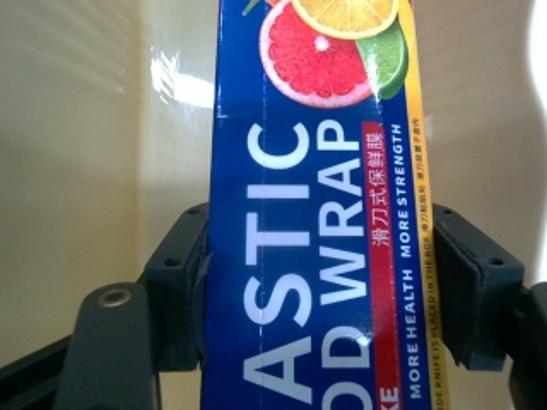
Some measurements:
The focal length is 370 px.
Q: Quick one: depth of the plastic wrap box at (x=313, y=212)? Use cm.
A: About 8.6 cm
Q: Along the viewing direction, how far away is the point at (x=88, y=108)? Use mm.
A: About 157 mm
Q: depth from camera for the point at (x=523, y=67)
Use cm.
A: About 11.6 cm
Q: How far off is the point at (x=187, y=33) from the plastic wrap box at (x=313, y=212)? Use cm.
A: About 18.7 cm
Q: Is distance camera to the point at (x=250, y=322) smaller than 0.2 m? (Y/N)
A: Y
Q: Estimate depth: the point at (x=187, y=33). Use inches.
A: About 8.9 in
